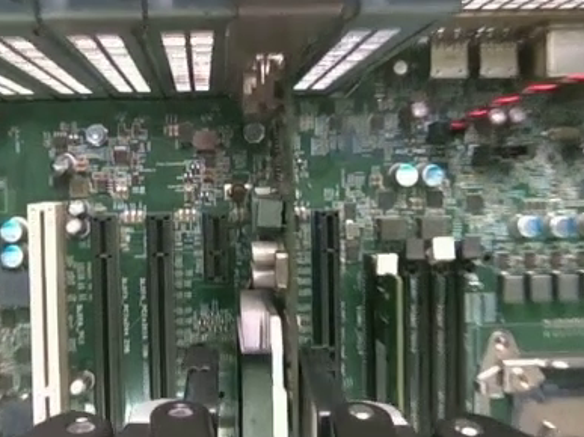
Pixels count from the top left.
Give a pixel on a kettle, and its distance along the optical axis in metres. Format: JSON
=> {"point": null, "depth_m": null}
0.5 metres — is pixel (92, 291) closer than that to the camera? Format: JSON
=> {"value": true}
Distance, pixel (361, 240) to the green motherboard at pixel (581, 181) (metres)? Format: JSON
=> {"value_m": 0.088}
